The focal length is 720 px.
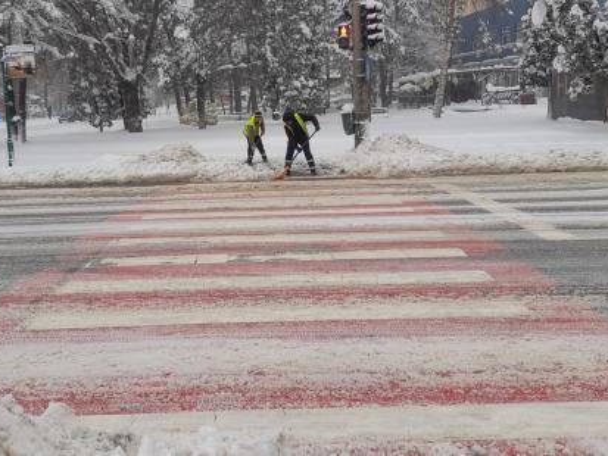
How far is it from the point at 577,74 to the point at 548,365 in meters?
27.5

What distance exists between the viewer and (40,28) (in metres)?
27.9

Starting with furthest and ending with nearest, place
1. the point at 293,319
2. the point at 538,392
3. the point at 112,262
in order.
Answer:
the point at 112,262 → the point at 293,319 → the point at 538,392

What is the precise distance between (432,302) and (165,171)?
484 inches

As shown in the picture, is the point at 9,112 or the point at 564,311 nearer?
the point at 564,311

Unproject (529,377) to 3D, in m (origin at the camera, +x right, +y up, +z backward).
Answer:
(1.37, -0.91, -4.47)

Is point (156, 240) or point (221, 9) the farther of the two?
point (221, 9)

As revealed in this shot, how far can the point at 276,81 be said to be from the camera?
145 feet

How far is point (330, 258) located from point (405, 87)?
5684cm

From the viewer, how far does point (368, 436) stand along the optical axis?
12.2ft

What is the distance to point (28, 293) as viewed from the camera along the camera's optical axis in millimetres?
6453

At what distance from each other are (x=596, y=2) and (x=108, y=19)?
1957cm

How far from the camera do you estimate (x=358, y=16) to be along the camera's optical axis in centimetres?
1793

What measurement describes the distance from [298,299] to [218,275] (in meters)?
1.15

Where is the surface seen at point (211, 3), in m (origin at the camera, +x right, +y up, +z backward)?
(-5.08, 12.30, -39.14)

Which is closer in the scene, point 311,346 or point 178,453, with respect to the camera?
point 178,453

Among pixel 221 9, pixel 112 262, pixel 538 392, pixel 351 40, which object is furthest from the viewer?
pixel 221 9

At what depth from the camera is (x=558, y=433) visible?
376 centimetres

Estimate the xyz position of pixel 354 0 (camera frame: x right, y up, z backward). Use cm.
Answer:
(123, 565, -1795)

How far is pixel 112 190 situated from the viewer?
1499cm

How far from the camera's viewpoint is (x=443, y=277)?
22.3 feet

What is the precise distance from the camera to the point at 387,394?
4.22 meters

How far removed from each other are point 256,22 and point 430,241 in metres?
35.0
